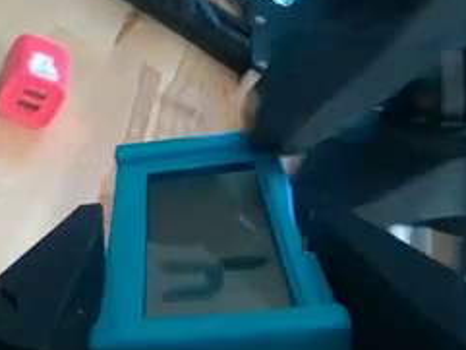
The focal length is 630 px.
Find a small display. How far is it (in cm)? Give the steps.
Location: (213, 256)
Edges: (146, 245), (274, 236)
Size in the image = √((274 − 146)² + (245 − 236)²) = 128 px
Physical size ≈ 2.0 cm
Depth = focal length × physical size ÷ size in the image = 630 × 2.0 ÷ 128 = 9.8 cm
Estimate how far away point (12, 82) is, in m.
0.34
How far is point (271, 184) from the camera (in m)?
0.11
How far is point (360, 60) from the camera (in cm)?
13.1
